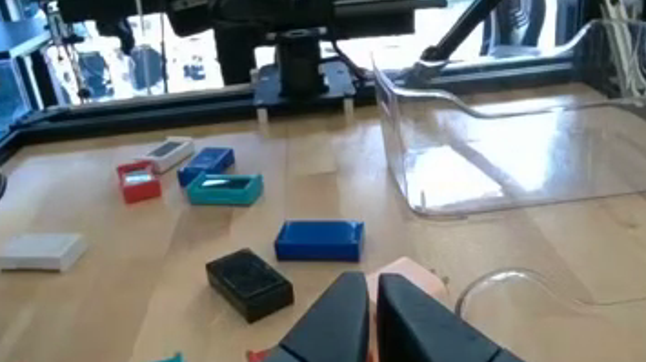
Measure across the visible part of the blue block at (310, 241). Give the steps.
Actual size ≈ 6.3 cm
Endpoints: (277, 241), (363, 241)
Size in the image = 363 - 277 = 86 px
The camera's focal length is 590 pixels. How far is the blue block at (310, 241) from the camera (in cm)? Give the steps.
Distance = focal length × actual size / size in the image = 590 × 6.3 / 86 = 43.2 cm
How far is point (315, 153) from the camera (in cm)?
62.1
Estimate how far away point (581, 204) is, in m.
0.466
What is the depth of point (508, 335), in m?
0.339
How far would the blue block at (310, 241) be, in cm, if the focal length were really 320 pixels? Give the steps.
Distance = focal length × actual size / size in the image = 320 × 6.3 / 86 = 23.4 cm
